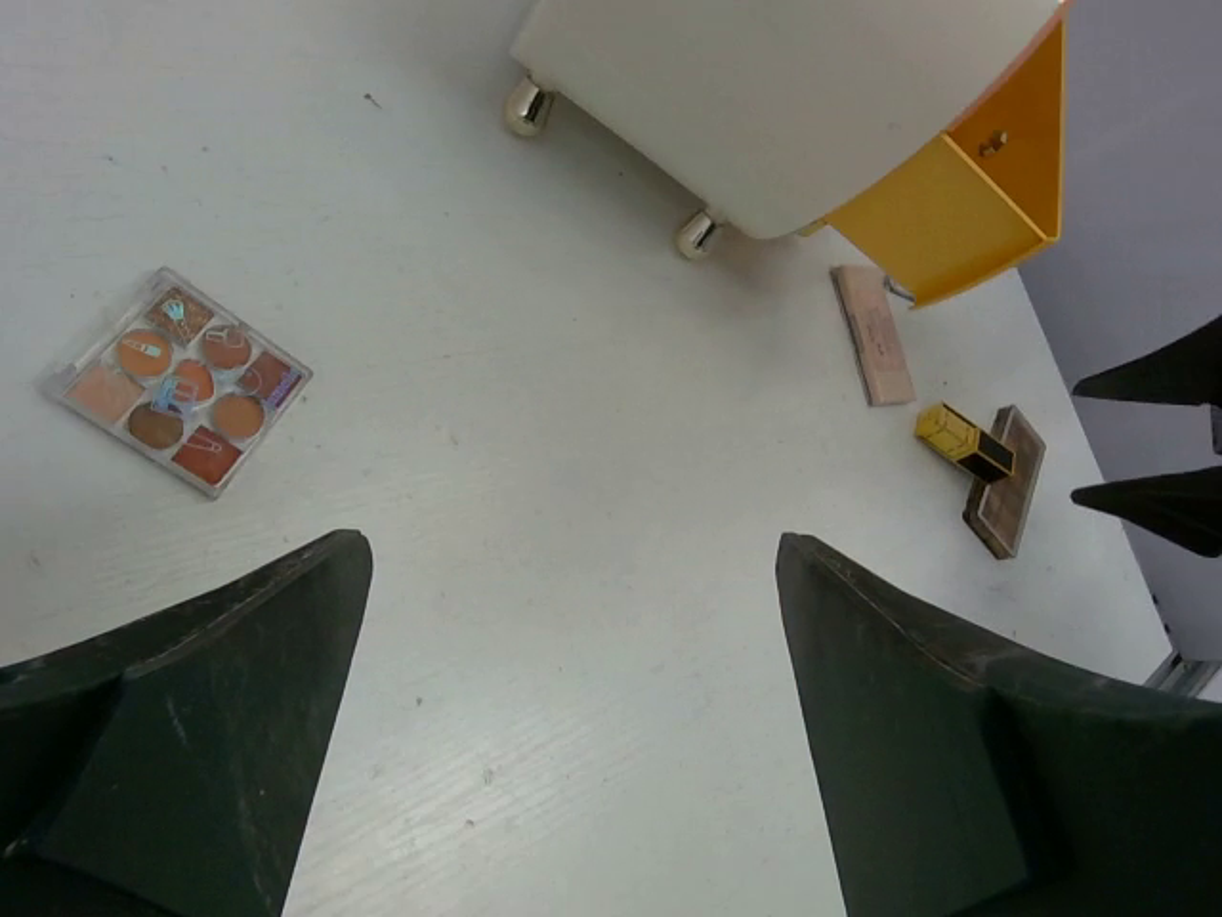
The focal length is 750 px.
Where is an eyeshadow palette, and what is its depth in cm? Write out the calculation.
Position in the image: (184, 383)
Edge pixels: (130, 446), (226, 312)
Apparent size = sqrt((226 - 130)**2 + (446 - 312)**2) = 165 px
Actual size ~ 6.7 cm
Depth = focal length * actual size / apparent size = 750 * 6.7 / 165 = 30.5 cm
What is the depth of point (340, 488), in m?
0.320
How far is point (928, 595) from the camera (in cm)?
51.1
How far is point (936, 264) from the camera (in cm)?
38.7
